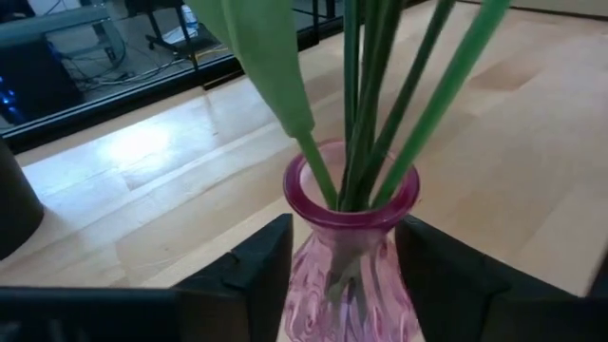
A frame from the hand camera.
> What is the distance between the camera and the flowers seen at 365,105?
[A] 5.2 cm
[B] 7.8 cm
B
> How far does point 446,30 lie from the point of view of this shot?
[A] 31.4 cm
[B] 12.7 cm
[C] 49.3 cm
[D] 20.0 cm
C
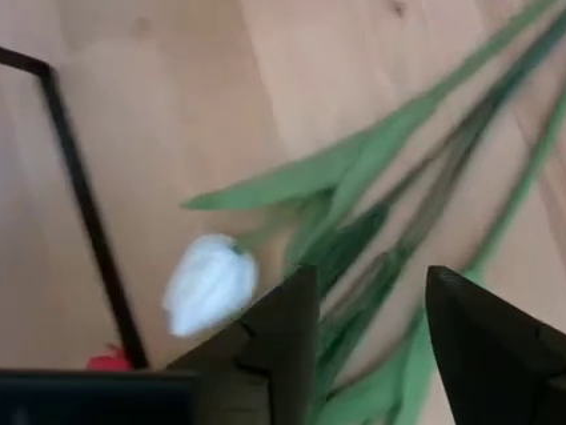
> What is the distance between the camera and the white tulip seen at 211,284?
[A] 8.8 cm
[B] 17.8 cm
B
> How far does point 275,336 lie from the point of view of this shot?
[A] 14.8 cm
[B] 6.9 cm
B
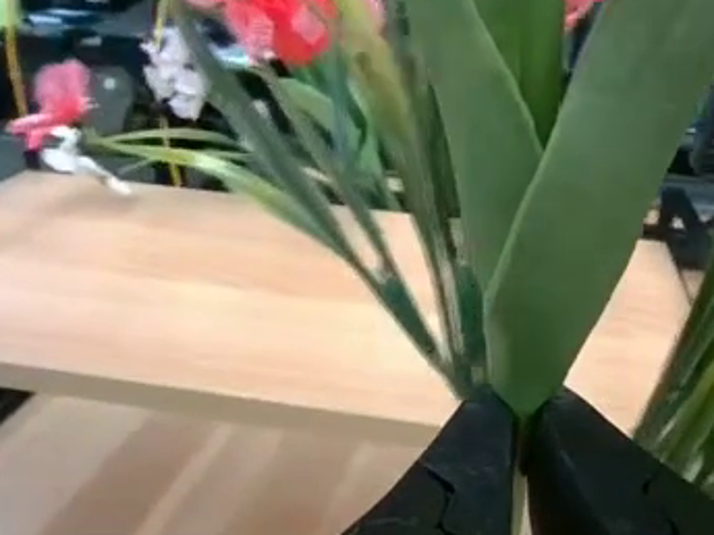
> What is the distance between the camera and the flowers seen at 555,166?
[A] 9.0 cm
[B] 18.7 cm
A
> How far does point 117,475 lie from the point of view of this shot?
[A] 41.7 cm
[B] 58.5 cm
A
